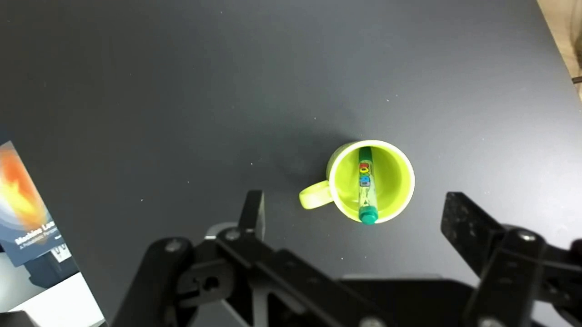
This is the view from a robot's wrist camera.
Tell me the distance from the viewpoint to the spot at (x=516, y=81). 42.2 centimetres
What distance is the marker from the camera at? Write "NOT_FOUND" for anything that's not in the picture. 35.3 centimetres
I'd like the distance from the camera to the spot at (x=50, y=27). 44.5 centimetres
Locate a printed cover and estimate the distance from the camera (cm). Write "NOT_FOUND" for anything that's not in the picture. (x=27, y=204), 70.0 centimetres
